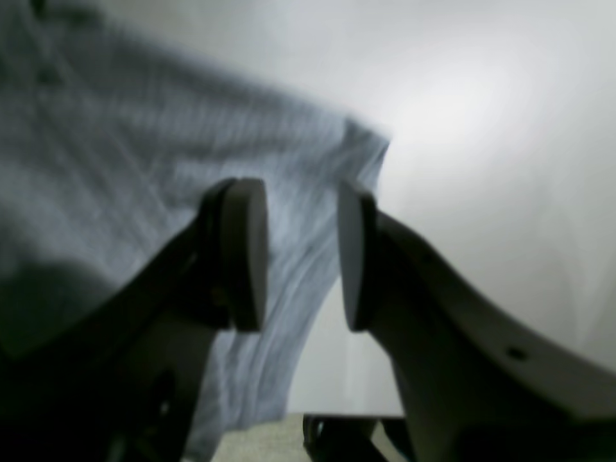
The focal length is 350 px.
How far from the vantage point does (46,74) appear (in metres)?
0.168

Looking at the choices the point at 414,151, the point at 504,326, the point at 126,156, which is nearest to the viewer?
the point at 504,326

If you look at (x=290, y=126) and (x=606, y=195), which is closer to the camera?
(x=290, y=126)

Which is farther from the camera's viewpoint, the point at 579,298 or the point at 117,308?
the point at 579,298

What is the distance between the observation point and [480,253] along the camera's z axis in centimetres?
28.8

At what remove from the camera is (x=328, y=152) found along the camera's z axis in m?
0.229

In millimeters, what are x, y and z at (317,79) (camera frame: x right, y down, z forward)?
(6, -97, 226)

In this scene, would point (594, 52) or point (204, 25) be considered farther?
point (594, 52)

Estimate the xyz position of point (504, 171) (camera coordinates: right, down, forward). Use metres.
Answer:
(0.162, -0.050, 0.293)

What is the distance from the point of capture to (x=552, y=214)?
1.043ft

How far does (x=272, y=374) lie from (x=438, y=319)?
0.562ft

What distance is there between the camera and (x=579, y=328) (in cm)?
34.0

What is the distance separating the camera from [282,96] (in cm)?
21.5

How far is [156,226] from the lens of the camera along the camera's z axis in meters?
0.190

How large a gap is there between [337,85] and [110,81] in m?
0.134

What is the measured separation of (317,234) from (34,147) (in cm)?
15.6

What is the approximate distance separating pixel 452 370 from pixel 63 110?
20.2 cm

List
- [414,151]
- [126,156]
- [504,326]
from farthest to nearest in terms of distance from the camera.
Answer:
[414,151], [126,156], [504,326]

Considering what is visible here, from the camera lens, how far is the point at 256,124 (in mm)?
210

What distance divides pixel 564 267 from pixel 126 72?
380 mm

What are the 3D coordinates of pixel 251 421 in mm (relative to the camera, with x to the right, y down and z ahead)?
(-34, 114, 209)

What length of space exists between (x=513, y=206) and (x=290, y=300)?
0.212 m

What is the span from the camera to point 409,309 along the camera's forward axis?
3.00 inches
